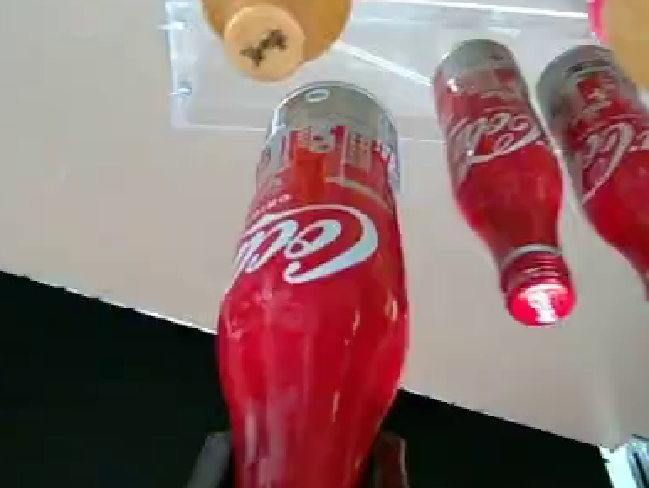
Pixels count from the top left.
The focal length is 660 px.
Input: Report the vector from the camera to the bottle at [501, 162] as three numbers in inches, with axes x forward, y right, z down.
Output: (11.6, 2.8, -1.7)
Input: Find the cola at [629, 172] in the camera frame (x forward, y right, z down) and report its coordinates in inches.
Output: (11.8, 5.2, -1.5)
